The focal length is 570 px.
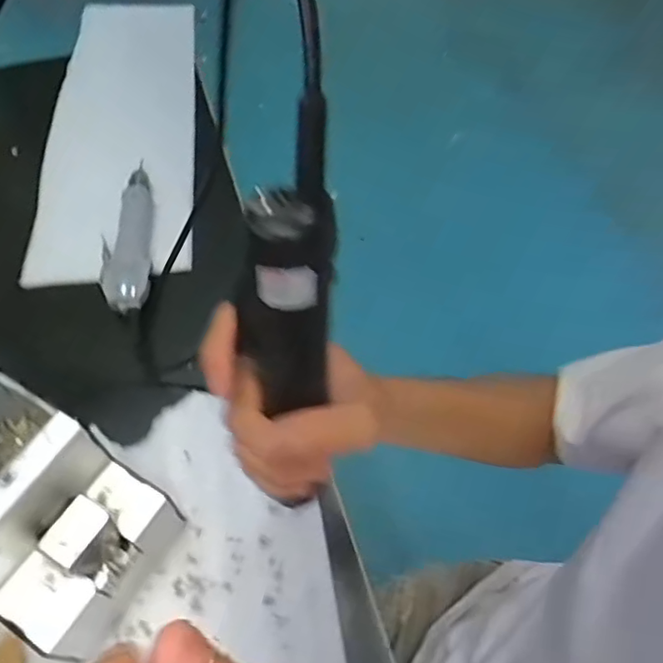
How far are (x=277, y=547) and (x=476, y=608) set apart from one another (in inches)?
8.51

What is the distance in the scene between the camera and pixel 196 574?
1.548 feet

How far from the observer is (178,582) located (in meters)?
0.469

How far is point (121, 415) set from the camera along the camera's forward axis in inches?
21.23

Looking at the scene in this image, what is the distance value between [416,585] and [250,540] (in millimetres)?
207

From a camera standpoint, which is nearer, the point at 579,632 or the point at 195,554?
the point at 579,632

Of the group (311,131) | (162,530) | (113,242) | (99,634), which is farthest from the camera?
(113,242)

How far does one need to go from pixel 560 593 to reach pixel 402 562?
1.480 feet

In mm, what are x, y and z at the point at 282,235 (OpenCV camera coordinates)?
(-18, -36, 214)

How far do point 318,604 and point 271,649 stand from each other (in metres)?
0.049

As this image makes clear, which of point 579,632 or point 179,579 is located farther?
point 179,579

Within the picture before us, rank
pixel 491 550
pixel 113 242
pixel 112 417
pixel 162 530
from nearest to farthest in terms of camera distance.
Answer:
1. pixel 162 530
2. pixel 112 417
3. pixel 113 242
4. pixel 491 550

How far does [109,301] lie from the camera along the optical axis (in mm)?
588

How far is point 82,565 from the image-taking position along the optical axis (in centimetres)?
40.3

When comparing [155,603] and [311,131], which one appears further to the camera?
[155,603]

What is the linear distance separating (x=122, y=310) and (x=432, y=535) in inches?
21.28

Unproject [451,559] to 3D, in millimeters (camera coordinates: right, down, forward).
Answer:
(176, 334, 829)

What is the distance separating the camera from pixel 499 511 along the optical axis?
827 millimetres

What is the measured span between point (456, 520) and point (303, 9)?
772 mm

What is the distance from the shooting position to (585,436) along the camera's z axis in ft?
1.394

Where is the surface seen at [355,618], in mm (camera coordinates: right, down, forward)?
(20, 237, 467)

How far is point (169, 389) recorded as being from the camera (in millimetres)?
560

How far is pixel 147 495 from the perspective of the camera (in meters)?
0.435
